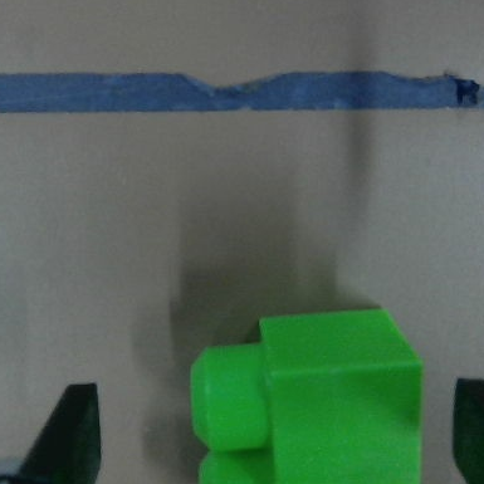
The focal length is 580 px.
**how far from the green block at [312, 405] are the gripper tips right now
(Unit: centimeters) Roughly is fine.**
About 2 cm.

